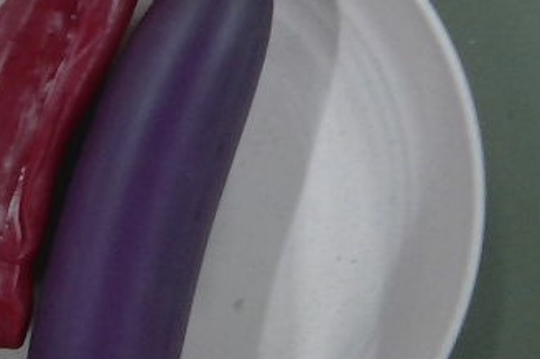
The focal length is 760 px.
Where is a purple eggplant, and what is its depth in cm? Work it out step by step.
Location: (153, 162)
Edges: (51, 247), (194, 281)
Size in the image = sqrt((194 - 51)^2 + (281 - 247)^2) = 147 px
True size ≈ 3.7 cm
Depth = focal length * true size / size in the image = 760 * 3.7 / 147 = 19.1 cm
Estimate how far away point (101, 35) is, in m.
0.201
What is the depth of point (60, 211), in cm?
19.9
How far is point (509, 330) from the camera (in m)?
0.230
